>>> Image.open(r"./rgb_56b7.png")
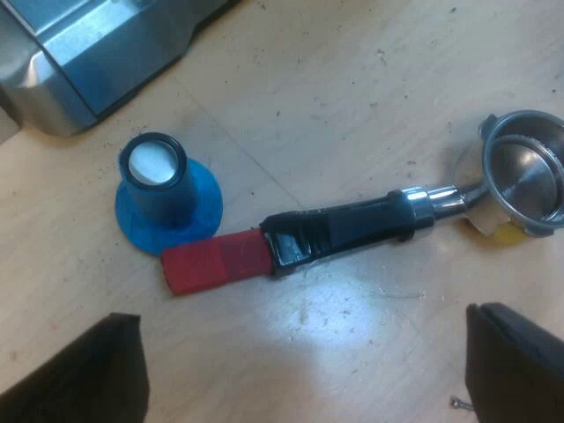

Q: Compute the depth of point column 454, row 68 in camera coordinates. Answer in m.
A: 0.299
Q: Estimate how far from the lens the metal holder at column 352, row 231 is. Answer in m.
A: 0.245
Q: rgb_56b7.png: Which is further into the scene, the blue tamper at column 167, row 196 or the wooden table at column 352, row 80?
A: wooden table
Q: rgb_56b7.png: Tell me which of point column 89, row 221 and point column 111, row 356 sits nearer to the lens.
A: point column 111, row 356
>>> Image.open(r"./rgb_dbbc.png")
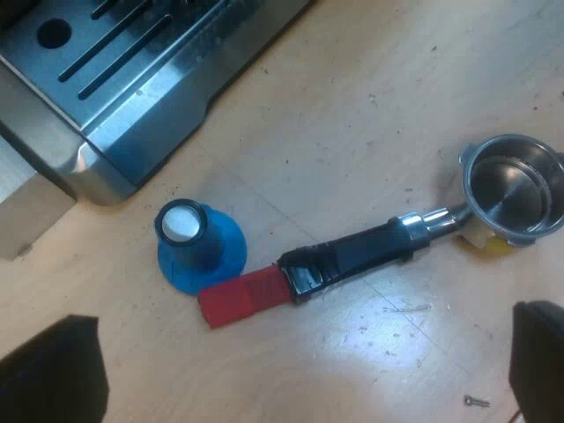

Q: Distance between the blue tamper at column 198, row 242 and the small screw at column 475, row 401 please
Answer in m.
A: 0.172
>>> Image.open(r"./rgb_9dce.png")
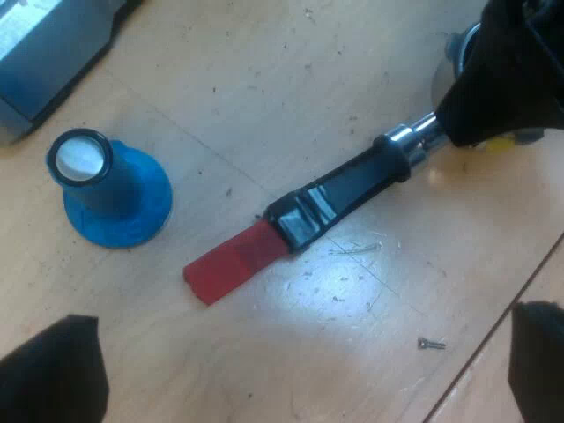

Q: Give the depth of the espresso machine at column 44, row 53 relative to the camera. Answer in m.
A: 0.242
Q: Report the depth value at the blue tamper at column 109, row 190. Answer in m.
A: 0.215
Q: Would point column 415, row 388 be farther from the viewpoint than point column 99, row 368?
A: Yes
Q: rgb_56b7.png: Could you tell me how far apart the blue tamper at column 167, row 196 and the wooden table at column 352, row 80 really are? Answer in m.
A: 0.137
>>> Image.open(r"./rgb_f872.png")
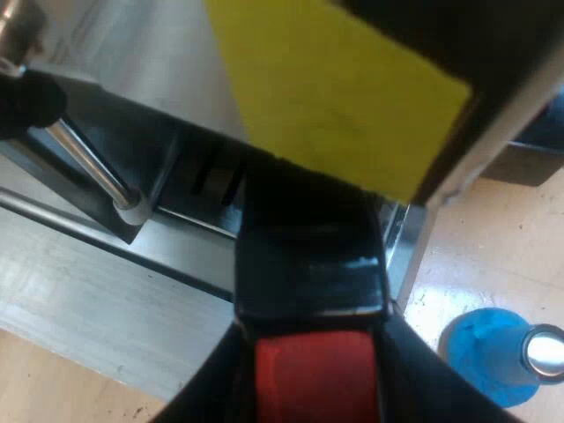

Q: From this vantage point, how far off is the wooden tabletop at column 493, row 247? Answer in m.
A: 0.303
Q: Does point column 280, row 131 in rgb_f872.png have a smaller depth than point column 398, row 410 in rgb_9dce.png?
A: Yes
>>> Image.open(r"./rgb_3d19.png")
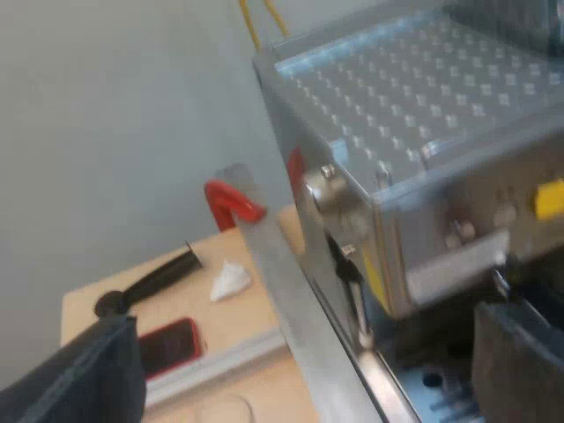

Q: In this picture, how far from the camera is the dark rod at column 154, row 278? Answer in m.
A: 0.728
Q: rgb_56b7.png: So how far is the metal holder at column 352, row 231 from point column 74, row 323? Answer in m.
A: 0.136
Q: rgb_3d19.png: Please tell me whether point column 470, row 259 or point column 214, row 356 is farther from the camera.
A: point column 214, row 356
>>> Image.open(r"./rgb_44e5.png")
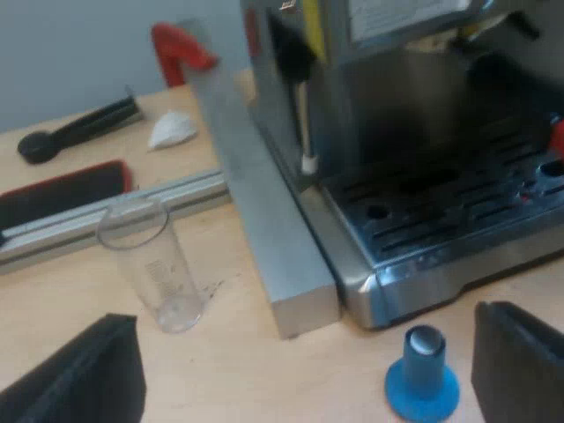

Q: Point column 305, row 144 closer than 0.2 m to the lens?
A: No
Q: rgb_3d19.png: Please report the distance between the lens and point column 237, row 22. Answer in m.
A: 0.862
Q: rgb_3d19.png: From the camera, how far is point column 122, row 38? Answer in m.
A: 0.822
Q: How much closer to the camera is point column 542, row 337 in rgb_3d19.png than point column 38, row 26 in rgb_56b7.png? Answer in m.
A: 0.123
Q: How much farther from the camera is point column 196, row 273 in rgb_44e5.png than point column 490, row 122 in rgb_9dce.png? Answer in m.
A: 0.289
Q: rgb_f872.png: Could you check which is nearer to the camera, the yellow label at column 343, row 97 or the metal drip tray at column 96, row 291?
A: yellow label
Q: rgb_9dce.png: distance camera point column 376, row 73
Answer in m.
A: 0.292
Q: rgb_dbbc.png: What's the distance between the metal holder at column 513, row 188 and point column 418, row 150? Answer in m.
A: 0.059
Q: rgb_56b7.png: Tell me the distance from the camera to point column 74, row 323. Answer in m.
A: 0.249
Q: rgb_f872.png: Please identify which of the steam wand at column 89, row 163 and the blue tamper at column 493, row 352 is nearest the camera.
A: steam wand
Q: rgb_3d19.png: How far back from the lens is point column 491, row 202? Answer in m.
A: 0.305
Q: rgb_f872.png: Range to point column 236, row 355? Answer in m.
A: 0.094
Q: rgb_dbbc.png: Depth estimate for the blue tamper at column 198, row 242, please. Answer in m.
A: 0.248
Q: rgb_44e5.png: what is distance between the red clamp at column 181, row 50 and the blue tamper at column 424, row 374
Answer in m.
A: 0.503
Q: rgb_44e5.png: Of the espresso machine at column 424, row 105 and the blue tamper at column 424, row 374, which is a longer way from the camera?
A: espresso machine
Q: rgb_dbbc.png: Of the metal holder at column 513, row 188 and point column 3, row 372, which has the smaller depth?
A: point column 3, row 372
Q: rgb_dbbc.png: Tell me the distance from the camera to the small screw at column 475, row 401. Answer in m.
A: 0.290
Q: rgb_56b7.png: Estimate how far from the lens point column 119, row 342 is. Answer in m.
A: 0.103
